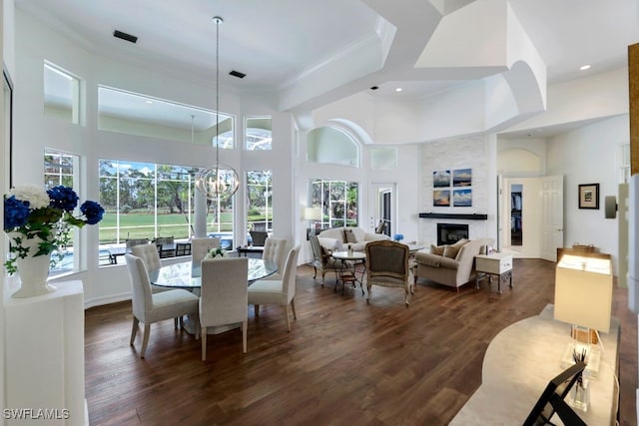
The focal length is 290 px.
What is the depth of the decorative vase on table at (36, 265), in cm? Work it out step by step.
Opposite edges: (33, 238), (33, 297)
Physical size ≈ 34.2 cm
Apparent size = 297 - 238 = 59 px
Depth = focal length * physical size / apparent size = 290 * 34.2 / 59 = 168.1 cm
